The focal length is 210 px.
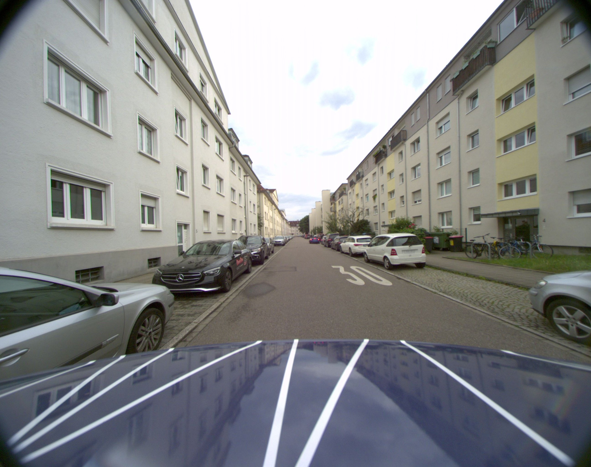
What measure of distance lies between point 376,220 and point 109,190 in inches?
1306

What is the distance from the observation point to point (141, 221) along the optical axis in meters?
8.48

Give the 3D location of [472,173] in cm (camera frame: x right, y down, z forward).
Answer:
(1311, -462, 1551)

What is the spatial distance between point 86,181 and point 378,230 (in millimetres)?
34059

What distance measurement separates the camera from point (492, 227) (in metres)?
13.8

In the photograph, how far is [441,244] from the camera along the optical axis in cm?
1451

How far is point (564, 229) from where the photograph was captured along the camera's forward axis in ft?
33.1

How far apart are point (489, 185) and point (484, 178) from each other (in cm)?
70

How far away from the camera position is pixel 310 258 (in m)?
14.5

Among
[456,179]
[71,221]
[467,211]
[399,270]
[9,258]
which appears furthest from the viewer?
[456,179]

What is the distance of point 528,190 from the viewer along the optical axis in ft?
38.9

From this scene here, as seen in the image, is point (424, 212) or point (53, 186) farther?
point (424, 212)

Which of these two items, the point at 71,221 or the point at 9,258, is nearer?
the point at 9,258

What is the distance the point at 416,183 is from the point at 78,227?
84.6 feet

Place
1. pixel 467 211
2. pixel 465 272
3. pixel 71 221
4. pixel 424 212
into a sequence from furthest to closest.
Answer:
pixel 424 212 > pixel 467 211 > pixel 465 272 > pixel 71 221

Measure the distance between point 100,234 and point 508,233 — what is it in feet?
67.5

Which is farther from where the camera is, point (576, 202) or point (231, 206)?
point (231, 206)

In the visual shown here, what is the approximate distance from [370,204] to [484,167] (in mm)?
22256

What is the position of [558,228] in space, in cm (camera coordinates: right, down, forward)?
(1299, -36, 1031)

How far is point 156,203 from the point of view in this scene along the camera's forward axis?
9247 millimetres

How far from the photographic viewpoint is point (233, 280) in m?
6.43

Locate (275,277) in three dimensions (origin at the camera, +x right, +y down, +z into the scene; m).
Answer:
(-0.87, 1.68, 8.35)

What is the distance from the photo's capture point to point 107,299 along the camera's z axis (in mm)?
2778
